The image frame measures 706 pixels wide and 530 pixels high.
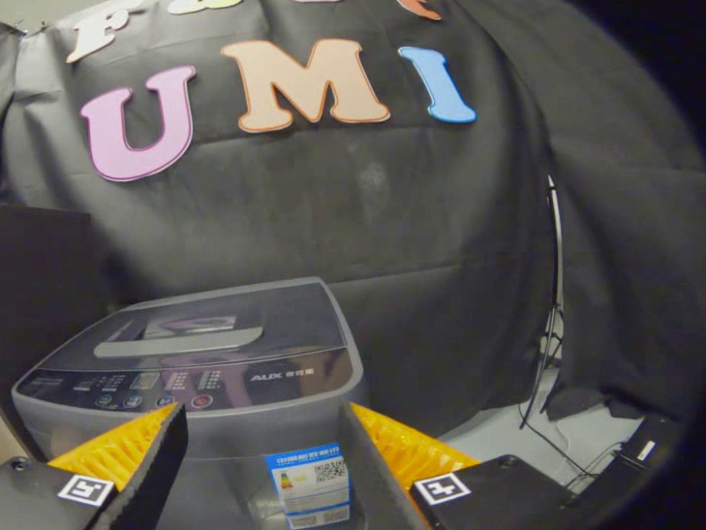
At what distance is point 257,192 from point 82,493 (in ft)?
2.08

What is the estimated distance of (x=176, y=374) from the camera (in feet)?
0.68

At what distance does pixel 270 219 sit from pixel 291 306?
1.020 feet

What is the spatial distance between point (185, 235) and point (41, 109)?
2.107ft

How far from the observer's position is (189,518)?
156 millimetres

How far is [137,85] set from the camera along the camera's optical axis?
0.50 m

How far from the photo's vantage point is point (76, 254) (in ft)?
1.17

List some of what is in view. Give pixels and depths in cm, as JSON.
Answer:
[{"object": "washing machine", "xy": [196, 382], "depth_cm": 19.9}]

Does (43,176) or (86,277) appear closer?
(86,277)

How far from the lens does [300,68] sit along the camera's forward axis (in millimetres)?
578

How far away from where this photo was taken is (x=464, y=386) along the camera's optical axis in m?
0.80

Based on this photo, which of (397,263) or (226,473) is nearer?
(226,473)

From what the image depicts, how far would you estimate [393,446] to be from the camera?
103 millimetres

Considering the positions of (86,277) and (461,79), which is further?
(461,79)

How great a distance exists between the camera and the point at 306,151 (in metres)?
0.62

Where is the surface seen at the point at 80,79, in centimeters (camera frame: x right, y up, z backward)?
(-64.9, 60.7, -45.8)

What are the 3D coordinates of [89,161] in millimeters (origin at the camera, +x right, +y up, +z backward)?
(-577, 299, -508)

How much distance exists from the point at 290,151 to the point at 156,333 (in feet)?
1.60
